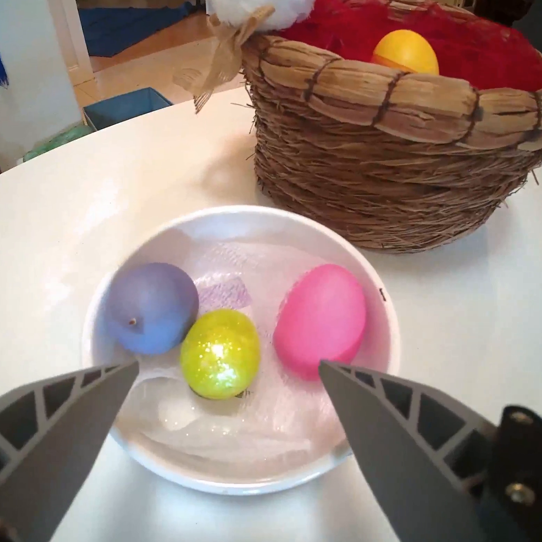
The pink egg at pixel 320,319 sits 14.4 cm from the camera.
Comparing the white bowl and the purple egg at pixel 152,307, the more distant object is the purple egg.
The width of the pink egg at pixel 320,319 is 3.9 cm.
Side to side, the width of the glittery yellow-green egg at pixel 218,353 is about 3.4 cm.
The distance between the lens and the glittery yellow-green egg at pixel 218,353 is 13.6 cm.
